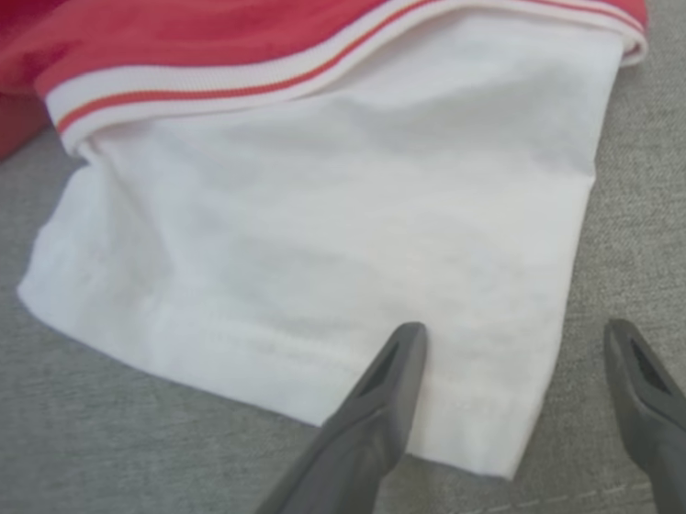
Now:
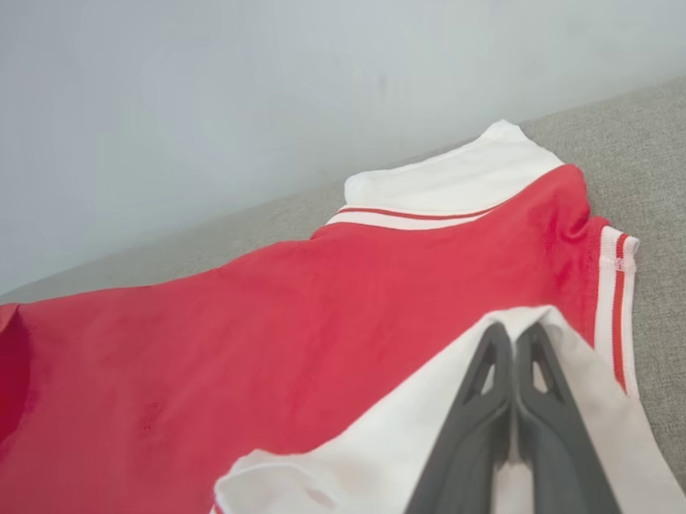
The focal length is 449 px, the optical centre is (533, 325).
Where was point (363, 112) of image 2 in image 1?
out of view
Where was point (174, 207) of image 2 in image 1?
out of view
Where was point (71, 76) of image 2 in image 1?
out of view
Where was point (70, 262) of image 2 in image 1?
out of view
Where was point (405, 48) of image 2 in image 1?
out of view
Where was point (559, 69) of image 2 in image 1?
out of view
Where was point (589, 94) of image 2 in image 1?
out of view
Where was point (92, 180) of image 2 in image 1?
out of view
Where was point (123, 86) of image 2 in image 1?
out of view
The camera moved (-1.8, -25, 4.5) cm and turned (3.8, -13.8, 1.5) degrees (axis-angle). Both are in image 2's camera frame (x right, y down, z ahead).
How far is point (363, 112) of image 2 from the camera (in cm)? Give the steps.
Match in image 1: out of view, so can't triangulate
Estimated depth ≈ 45.2 cm
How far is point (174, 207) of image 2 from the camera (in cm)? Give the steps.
Match in image 1: out of view, so can't triangulate
Estimated depth ≈ 53.2 cm
